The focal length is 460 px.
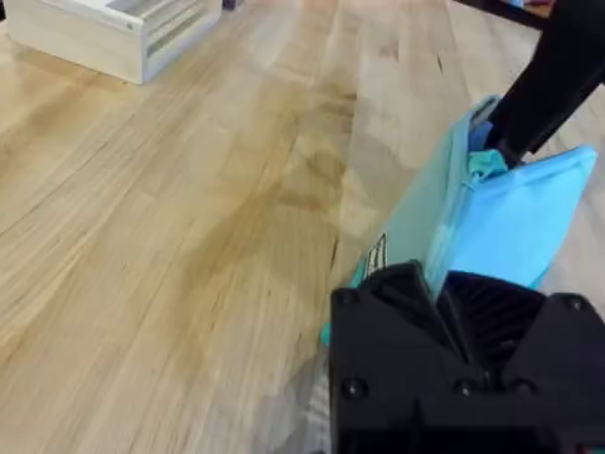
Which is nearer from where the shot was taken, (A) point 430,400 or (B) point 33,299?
(A) point 430,400

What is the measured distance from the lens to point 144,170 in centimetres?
31.9

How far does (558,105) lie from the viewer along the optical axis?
192 mm

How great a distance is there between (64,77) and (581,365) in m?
0.400

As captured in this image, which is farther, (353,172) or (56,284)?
(353,172)

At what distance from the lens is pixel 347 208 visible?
13.27 inches

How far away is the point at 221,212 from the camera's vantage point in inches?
12.09

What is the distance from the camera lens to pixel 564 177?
0.255 m

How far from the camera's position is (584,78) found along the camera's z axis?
177 millimetres

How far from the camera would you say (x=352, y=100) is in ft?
1.508

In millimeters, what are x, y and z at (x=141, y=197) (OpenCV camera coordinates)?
(-103, -19, 301)

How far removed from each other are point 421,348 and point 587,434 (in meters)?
0.041

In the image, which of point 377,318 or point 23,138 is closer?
point 377,318

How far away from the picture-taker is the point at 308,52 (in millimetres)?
521

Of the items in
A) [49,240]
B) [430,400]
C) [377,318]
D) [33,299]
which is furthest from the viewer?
[49,240]

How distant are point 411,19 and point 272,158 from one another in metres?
0.461

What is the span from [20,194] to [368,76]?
1.207 ft

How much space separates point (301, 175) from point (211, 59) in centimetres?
18.3

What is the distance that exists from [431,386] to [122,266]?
20.2cm

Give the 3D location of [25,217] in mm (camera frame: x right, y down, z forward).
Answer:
(-157, -5, 269)

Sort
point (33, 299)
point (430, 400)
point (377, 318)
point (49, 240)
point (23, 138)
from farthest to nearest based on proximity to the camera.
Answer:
point (23, 138) > point (49, 240) > point (33, 299) > point (377, 318) > point (430, 400)

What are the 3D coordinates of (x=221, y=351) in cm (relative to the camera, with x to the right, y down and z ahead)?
(-4.1, 6.3, 23.6)

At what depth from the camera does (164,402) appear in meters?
0.212
